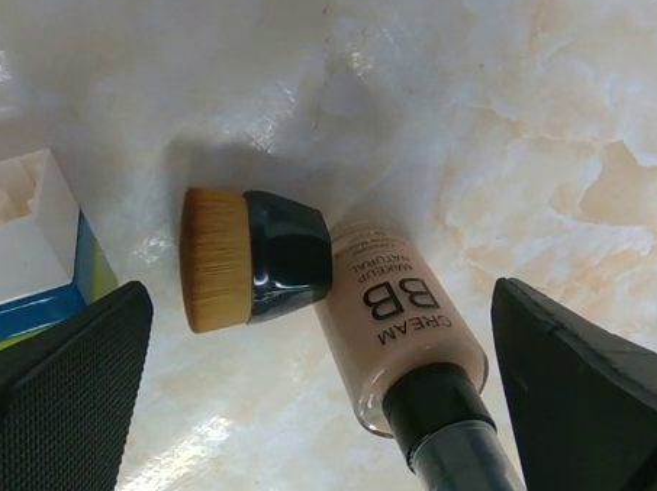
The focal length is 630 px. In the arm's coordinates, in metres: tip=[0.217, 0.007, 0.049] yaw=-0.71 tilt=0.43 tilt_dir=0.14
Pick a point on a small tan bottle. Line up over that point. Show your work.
Small tan bottle: pixel (389, 315)
Where the gripper would land: (307, 265)
Offset right in the picture ≈ 0.016 m
Offset up in the picture ≈ -0.007 m
Picture right, in the arm's axes = (cos(yaw), sin(yaw)) = (cos(-0.71), sin(-0.71)) = (0.758, -0.652)
Picture up, in the arm's axes = (-sin(yaw), cos(yaw)) = (0.652, 0.758)
Move = offset right · picture right + offset up · picture up = 0.016 · (0.758, -0.652) + (-0.007) · (0.652, 0.758) = (0.008, -0.016) m
Goal = tip + move = (0.217, 0.007) + (0.008, -0.016) = (0.225, -0.009) m
Distance to move = √(0.008² + (-0.016)²) = 0.018 m
Lined up to begin with (within 0.02 m)? 0.018 < 0.02, so yes
